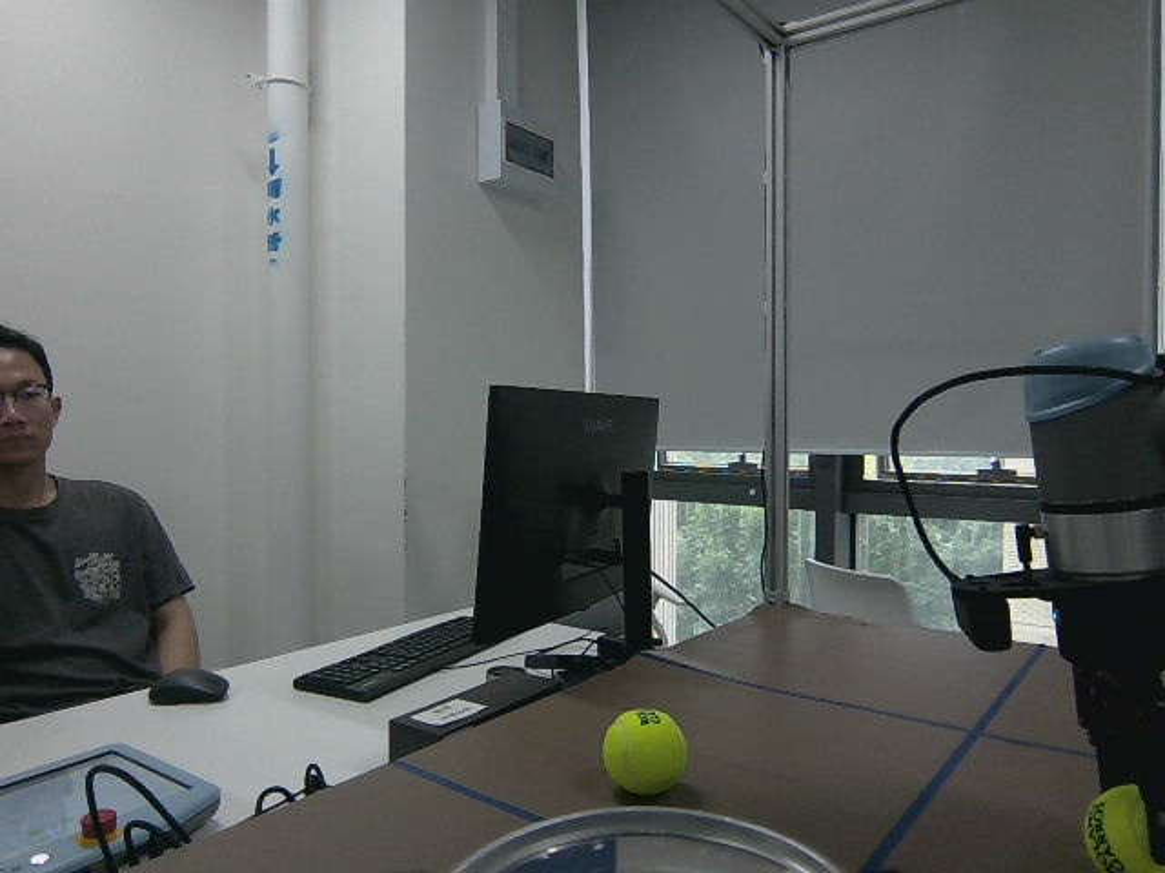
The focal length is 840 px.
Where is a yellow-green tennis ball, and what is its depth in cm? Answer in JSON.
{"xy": [645, 746], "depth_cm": 67.0}
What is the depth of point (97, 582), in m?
1.55
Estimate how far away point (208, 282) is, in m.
2.60
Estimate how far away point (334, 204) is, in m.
2.56
